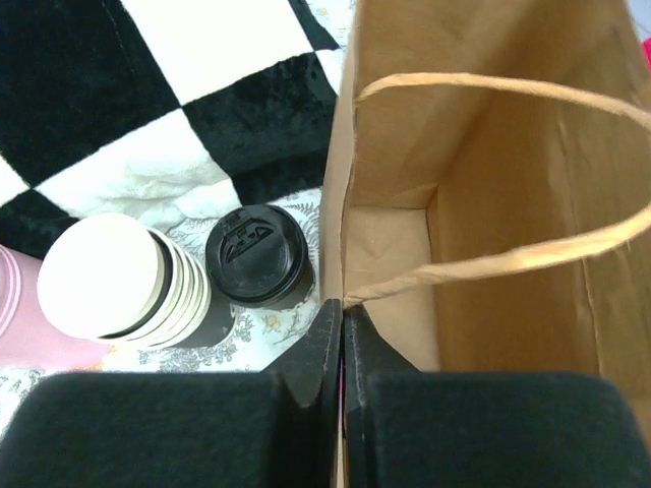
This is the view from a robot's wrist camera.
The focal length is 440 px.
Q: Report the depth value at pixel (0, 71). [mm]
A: about 380 millimeters
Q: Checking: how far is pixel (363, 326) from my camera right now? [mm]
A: about 114 millimeters
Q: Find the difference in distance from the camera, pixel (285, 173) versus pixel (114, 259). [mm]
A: about 180 millimeters
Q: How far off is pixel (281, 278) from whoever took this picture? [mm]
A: about 355 millimeters
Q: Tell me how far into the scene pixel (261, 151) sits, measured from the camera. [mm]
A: about 460 millimeters
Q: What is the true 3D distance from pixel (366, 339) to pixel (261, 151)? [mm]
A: about 383 millimeters
